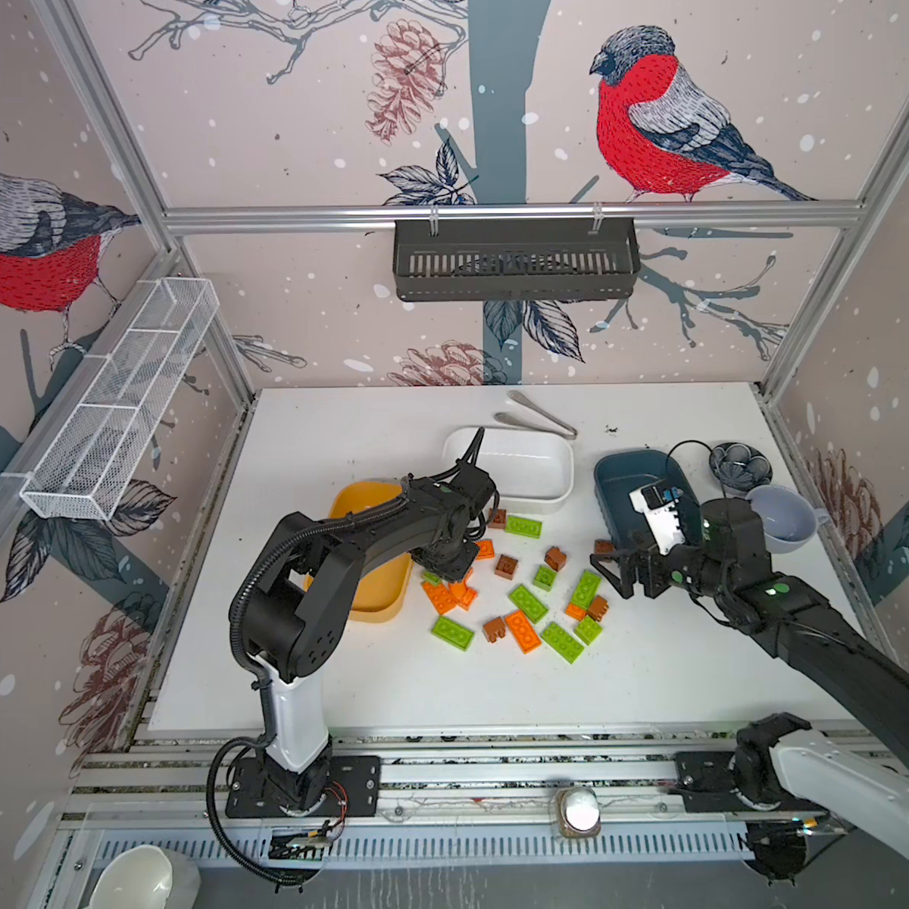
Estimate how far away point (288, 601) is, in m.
0.507
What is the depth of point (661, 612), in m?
0.905
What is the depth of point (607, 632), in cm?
88.8
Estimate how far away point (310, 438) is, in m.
1.169
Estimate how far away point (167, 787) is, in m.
0.758
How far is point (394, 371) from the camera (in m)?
1.266
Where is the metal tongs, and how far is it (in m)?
(531, 414), 1.214 m
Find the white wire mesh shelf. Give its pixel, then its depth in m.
(118, 397), 0.806 m
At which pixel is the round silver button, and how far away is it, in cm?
(579, 808), 63.5 cm
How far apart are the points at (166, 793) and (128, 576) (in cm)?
32.4
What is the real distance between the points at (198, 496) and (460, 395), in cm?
59.4
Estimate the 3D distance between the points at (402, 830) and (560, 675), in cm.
29.9
